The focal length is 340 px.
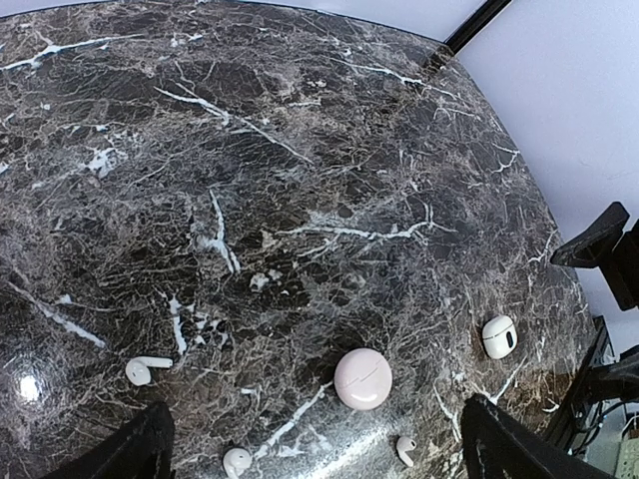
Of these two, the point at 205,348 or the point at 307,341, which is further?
the point at 307,341

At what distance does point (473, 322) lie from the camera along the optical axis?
34.7 centimetres

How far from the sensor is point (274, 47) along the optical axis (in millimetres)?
372

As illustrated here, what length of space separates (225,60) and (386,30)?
361 millimetres

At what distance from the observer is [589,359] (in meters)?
0.46

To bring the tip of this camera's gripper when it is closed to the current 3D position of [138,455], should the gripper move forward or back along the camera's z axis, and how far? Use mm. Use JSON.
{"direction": "back", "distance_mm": 23}

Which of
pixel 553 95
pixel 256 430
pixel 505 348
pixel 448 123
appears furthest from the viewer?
pixel 553 95

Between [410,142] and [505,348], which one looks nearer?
[505,348]

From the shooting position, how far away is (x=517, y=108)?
2.050 feet

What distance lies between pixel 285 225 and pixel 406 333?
14.9cm

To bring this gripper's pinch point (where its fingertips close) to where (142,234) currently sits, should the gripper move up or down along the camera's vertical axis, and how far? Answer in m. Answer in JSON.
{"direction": "up", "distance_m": 0.059}

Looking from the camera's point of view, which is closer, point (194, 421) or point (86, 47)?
point (194, 421)

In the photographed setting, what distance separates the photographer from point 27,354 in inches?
6.36

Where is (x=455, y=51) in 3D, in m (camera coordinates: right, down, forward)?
(0.351, -0.459, 0.693)

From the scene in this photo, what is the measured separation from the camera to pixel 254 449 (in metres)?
0.21

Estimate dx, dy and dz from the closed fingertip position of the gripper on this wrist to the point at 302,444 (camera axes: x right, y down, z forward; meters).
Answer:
(-0.009, 0.096, 0.129)

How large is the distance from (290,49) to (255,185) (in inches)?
8.46

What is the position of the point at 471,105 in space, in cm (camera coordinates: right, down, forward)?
(30.3, -25.6, 56.4)

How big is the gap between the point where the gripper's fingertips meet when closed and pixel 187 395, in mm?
148

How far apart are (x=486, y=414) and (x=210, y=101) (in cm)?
32.1

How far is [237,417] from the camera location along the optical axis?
211 mm

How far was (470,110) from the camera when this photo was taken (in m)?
0.55

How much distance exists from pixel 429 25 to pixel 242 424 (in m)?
0.78

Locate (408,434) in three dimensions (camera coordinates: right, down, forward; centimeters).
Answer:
(8.6, 17.1, 26.1)

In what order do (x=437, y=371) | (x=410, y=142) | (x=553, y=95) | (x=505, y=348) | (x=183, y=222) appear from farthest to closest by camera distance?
(x=553, y=95)
(x=410, y=142)
(x=505, y=348)
(x=437, y=371)
(x=183, y=222)

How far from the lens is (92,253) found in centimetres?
20.7

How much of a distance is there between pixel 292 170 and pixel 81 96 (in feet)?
0.69
